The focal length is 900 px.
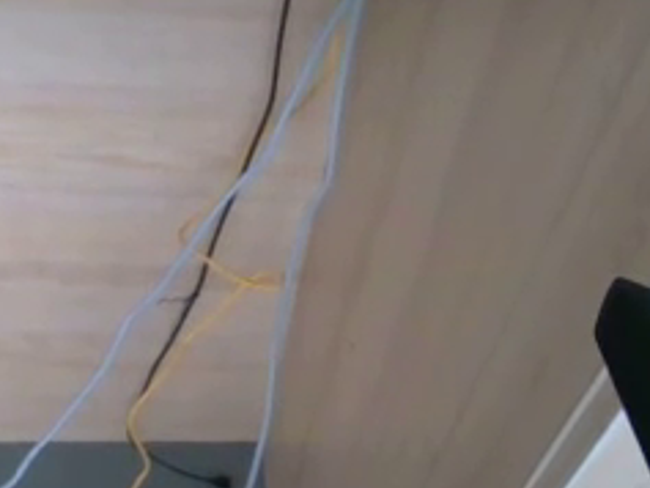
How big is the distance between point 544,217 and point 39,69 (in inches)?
18.85

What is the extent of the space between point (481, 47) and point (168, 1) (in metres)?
0.30

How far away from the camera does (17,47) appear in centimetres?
75.3

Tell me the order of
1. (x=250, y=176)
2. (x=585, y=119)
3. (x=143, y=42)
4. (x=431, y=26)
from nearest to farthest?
(x=585, y=119), (x=431, y=26), (x=143, y=42), (x=250, y=176)

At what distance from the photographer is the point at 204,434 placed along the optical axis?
1.13 meters

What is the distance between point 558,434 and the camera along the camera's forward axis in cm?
44.5

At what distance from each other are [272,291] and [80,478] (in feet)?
1.13

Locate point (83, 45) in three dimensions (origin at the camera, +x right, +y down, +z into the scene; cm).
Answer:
(-20.3, -16.5, 76.1)

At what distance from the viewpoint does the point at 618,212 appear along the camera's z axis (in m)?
0.41

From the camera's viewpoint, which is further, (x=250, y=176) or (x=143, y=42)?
(x=250, y=176)

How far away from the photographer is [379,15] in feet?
2.41

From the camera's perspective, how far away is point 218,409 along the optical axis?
1.09 m

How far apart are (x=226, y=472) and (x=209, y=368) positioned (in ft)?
0.50

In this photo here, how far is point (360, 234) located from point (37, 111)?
30.4 cm

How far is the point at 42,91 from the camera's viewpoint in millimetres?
783

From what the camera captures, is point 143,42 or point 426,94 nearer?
point 426,94

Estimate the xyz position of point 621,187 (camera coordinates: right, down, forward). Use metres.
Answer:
(0.122, -0.022, 0.410)

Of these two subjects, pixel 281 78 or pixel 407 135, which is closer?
pixel 407 135

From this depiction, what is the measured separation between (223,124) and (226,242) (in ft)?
0.46

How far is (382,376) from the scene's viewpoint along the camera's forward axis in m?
0.70

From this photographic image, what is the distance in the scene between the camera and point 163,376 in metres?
1.04

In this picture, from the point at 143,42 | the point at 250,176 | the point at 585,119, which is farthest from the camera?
the point at 250,176

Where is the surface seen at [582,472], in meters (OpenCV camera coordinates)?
(0.116, 0.106, 0.430)
